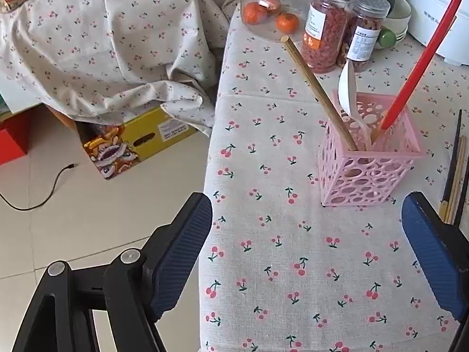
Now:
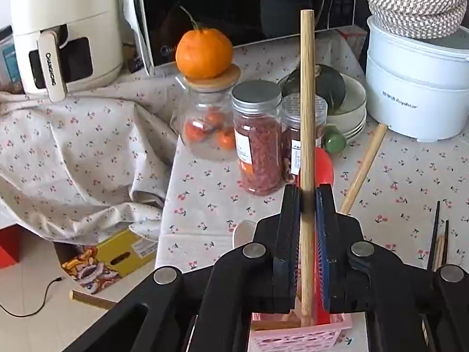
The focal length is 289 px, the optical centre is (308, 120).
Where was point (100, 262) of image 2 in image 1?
[124, 143]
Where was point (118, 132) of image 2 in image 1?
[175, 7]
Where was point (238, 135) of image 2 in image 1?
[313, 11]
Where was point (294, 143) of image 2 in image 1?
[358, 29]
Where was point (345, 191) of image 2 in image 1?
[388, 82]
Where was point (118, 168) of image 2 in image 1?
[163, 44]
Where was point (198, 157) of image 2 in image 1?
[255, 35]
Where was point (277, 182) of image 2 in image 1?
[333, 63]
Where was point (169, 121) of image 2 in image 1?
[222, 5]
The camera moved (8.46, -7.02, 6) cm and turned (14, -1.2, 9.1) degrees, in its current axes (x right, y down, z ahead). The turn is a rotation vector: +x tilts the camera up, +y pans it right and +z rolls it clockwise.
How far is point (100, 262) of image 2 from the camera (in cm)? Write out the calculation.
In image 1: (124, 143)
Lens distortion: too large to triangulate
Estimated depth ≈ 44.8 cm
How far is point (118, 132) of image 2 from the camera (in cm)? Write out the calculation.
In image 1: (175, 7)
Lens distortion: too large to triangulate
Estimated depth ≈ 43.1 cm
